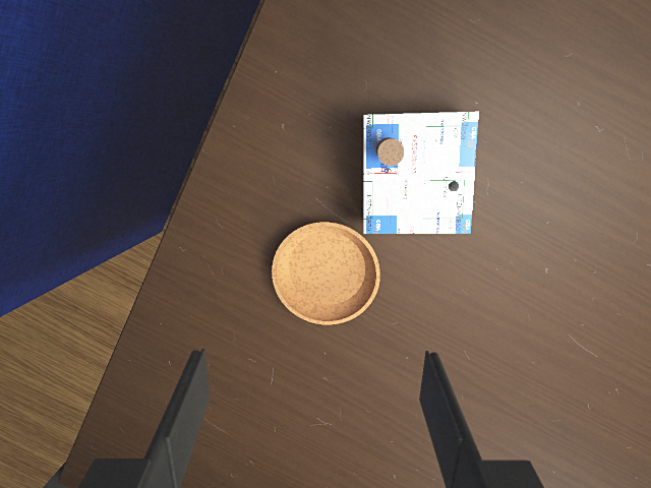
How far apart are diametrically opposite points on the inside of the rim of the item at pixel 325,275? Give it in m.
Approximately 0.109 m
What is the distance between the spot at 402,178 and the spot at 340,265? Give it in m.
Approximately 0.132 m
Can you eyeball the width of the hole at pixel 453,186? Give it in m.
Approximately 0.010 m
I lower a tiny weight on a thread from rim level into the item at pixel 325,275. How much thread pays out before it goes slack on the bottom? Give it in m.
Approximately 0.020 m
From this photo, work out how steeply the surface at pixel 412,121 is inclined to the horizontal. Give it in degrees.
Approximately 0 degrees
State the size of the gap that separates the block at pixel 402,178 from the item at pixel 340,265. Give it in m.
Approximately 0.010 m
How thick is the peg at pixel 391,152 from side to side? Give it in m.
Approximately 0.022 m
